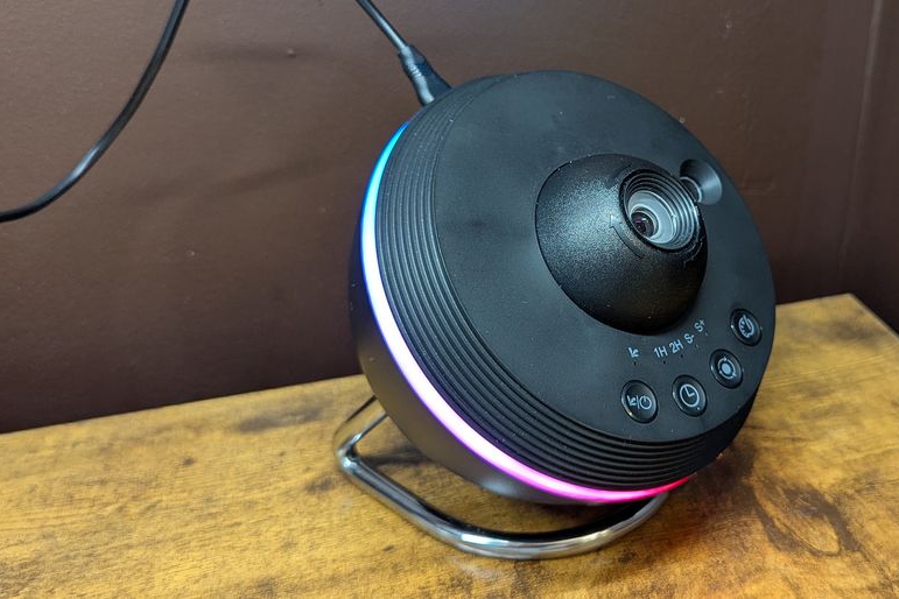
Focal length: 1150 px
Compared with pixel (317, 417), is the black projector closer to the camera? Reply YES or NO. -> YES
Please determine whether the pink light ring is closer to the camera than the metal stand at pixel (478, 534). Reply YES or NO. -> YES
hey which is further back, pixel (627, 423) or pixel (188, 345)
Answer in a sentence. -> Between pixel (627, 423) and pixel (188, 345), the greater distance from the camera belongs to pixel (188, 345).
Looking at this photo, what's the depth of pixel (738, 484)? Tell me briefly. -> The depth of pixel (738, 484) is 18.1 inches.
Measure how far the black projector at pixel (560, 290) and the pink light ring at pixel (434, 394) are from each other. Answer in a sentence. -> The straight-line distance between the black projector at pixel (560, 290) and the pink light ring at pixel (434, 394) is 2.1 inches.
